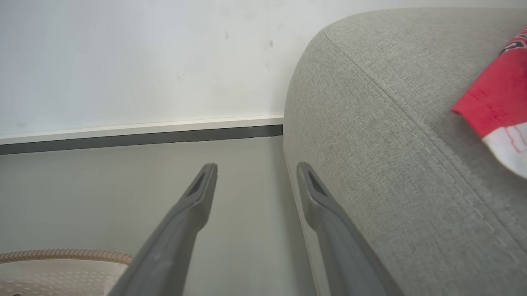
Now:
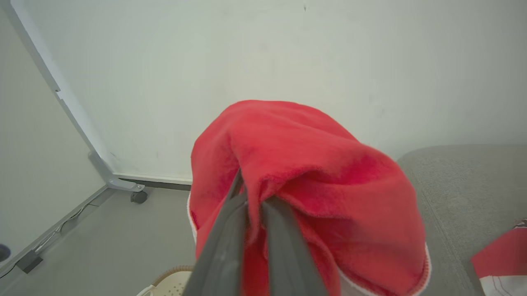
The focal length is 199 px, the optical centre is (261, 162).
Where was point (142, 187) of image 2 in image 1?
out of view
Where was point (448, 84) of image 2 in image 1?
out of view
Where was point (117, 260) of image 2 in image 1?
out of view
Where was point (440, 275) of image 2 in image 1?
[391, 161]
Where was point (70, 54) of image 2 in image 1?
out of view
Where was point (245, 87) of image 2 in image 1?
out of view
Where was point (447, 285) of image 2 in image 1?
[408, 174]
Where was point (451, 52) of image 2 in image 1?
out of view
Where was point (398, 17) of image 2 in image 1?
out of view
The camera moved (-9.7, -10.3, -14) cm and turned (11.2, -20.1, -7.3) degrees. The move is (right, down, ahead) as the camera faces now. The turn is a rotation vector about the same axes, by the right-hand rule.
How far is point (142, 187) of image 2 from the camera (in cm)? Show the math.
In image 1: out of view, so can't triangulate
Depth by eye ≈ 92.0 cm
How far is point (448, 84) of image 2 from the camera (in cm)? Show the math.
In image 1: out of view, so can't triangulate
Depth by eye ≈ 42.0 cm
